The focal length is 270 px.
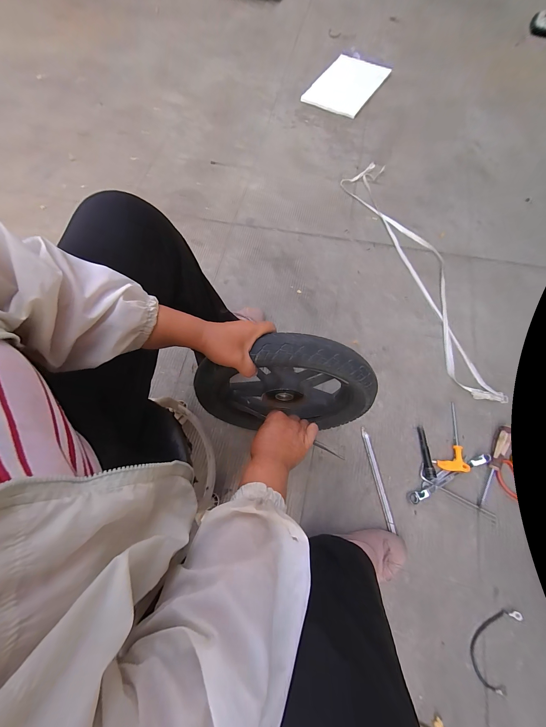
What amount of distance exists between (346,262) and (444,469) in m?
0.660

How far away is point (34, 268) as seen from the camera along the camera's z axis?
0.229 meters

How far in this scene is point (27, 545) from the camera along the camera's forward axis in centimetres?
14.4

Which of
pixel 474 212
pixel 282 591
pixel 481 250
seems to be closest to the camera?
pixel 282 591

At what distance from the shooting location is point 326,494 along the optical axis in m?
0.630

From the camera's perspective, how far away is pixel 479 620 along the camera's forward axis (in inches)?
22.09

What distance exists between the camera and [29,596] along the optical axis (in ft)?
0.462

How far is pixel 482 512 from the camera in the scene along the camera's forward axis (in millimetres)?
622

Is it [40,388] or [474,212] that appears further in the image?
[474,212]

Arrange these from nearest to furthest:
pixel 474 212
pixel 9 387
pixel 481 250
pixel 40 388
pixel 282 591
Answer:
pixel 9 387 < pixel 40 388 < pixel 282 591 < pixel 481 250 < pixel 474 212

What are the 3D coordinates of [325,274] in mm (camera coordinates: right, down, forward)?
(169, -290, 861)

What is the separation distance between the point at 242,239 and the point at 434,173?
818mm

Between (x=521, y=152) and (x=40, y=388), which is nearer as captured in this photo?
(x=40, y=388)

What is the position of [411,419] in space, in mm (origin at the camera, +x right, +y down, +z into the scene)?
(365, 147, 701)

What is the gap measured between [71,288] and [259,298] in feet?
1.989

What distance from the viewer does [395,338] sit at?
2.549 ft

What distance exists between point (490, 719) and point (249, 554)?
0.722 m

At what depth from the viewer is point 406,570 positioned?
597 mm

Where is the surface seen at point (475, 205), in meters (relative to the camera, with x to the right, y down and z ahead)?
(0.766, -0.598, 1.006)

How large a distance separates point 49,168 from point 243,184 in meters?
0.867

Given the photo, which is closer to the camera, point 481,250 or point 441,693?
point 441,693

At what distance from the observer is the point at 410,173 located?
3.450ft

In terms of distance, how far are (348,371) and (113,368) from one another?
42.6 centimetres
